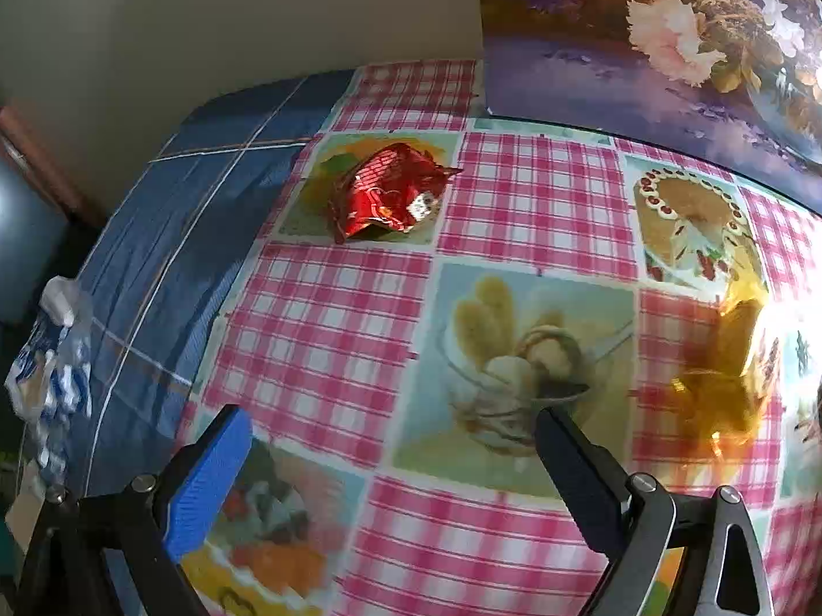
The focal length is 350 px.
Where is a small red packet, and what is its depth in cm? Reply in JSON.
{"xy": [397, 187], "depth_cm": 19.7}
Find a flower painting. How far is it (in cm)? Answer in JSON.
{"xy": [573, 51], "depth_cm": 18.4}
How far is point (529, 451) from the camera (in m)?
0.147
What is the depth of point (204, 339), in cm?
21.9
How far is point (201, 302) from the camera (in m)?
0.234
